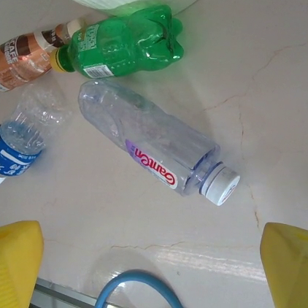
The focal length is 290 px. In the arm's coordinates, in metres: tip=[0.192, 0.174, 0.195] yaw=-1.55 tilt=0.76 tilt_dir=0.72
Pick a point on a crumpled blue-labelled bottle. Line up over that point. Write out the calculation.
Crumpled blue-labelled bottle: at (14, 144)
Going straight down, the gripper lands at: (261, 188)
Error right in the picture ≈ -0.278 m
Error up in the picture ≈ 0.042 m
Picture right, in the arm's axes = (cos(yaw), sin(yaw)) = (cos(-1.55), sin(-1.55)) = (0.021, -1.000)
Picture up, in the arm's axes = (-sin(yaw), cos(yaw)) = (1.000, 0.021)
Move = error right × picture right + error up × picture up = -0.278 × (0.021, -1.000) + 0.042 × (1.000, 0.021) = (0.036, 0.279) m
New position = tip + move = (0.192, 0.174) + (0.036, 0.279) = (0.228, 0.453) m
Length of the move = √(0.036² + 0.279²) = 0.281 m
Lined up already (within 0.02 m)? 0.281 ≥ 0.02, so no
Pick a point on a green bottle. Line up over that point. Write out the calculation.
Green bottle: at (124, 46)
Going straight down, the gripper lands at: (261, 188)
Error right in the picture ≈ -0.108 m
Error up in the picture ≈ 0.130 m
Picture right, in the arm's axes = (cos(yaw), sin(yaw)) = (cos(-1.55), sin(-1.55)) = (0.021, -1.000)
Picture up, in the arm's axes = (-sin(yaw), cos(yaw)) = (1.000, 0.021)
Move = error right × picture right + error up × picture up = -0.108 × (0.021, -1.000) + 0.130 × (1.000, 0.021) = (0.128, 0.111) m
New position = tip + move = (0.192, 0.174) + (0.128, 0.111) = (0.320, 0.285) m
Length of the move = √(0.128² + 0.111²) = 0.169 m
Lined up already (within 0.02 m)? 0.169 ≥ 0.02, so no
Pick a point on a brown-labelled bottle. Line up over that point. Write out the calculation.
Brown-labelled bottle: at (18, 60)
Going straight down, the gripper lands at: (261, 188)
Error right in the picture ≈ -0.277 m
Error up in the picture ≈ 0.149 m
Picture right, in the arm's axes = (cos(yaw), sin(yaw)) = (cos(-1.55), sin(-1.55)) = (0.021, -1.000)
Picture up, in the arm's axes = (-sin(yaw), cos(yaw)) = (1.000, 0.021)
Move = error right × picture right + error up × picture up = -0.277 × (0.021, -1.000) + 0.149 × (1.000, 0.021) = (0.143, 0.280) m
New position = tip + move = (0.192, 0.174) + (0.143, 0.280) = (0.335, 0.454) m
Length of the move = √(0.143² + 0.280²) = 0.314 m
Lined up already (within 0.02 m)? 0.314 ≥ 0.02, so no
